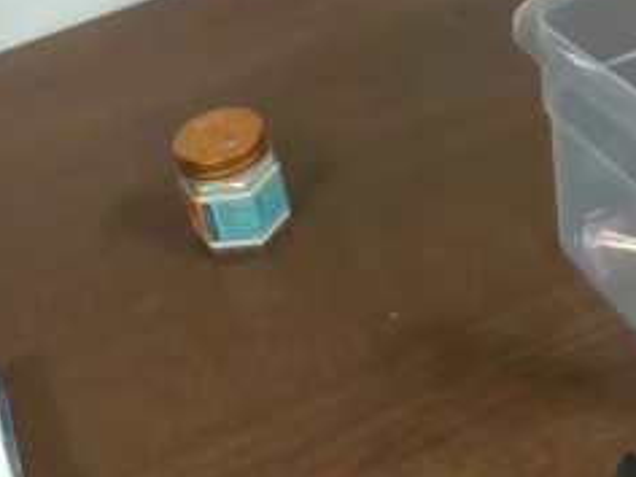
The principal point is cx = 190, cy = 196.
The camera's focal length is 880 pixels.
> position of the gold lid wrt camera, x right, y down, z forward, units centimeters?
(1.3, -2.3, 36.9)
